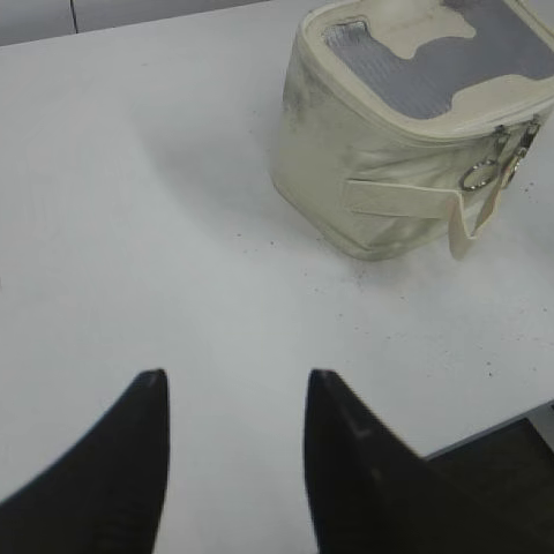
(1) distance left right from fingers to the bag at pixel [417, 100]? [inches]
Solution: right: 5 in
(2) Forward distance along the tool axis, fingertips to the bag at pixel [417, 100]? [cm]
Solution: 28 cm
